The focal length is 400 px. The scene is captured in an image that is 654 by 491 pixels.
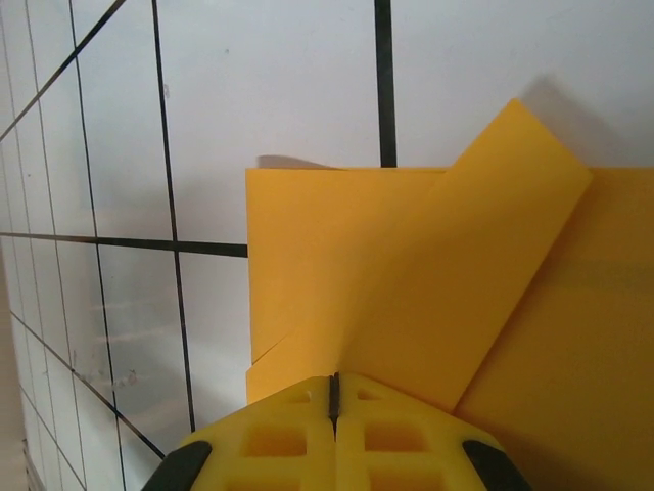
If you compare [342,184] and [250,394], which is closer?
[342,184]

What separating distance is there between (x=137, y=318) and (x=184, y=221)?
0.242 ft

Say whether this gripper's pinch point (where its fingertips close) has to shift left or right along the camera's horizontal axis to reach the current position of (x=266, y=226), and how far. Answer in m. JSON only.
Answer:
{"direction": "left", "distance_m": 0.018}

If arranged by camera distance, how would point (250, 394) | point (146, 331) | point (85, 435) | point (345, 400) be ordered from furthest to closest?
point (85, 435)
point (146, 331)
point (250, 394)
point (345, 400)

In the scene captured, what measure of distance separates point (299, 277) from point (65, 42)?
22.2cm

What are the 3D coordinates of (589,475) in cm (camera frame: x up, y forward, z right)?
(-3.4, 6.1, 4.0)

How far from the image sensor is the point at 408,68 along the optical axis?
0.246ft

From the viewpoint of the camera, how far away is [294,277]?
3.94 inches

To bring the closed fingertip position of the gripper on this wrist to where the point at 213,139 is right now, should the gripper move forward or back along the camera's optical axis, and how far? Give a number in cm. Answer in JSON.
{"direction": "forward", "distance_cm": 3.2}

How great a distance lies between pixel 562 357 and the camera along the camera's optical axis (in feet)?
0.202

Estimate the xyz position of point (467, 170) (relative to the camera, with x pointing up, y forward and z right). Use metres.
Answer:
(0.013, 0.066, 0.023)

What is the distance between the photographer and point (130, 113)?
0.169m

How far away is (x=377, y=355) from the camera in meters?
0.085

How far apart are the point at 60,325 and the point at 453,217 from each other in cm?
34.1

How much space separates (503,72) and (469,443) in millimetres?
58

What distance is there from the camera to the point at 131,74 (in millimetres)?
164

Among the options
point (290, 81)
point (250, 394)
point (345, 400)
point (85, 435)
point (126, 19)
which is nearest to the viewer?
point (345, 400)

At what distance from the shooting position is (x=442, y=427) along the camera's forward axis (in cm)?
6.7

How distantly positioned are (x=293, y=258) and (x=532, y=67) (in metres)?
0.063

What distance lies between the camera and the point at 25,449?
565mm

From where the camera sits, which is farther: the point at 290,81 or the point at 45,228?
the point at 45,228

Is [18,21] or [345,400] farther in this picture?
[18,21]

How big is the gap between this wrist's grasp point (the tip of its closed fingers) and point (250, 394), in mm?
37

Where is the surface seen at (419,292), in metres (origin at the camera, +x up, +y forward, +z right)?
(-0.008, 0.076, 0.017)

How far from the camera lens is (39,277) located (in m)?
0.356

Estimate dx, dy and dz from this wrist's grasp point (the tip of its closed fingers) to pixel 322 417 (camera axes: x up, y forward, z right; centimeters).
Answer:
(0.5, -2.2, -0.3)

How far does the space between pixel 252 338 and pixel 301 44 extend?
0.257ft
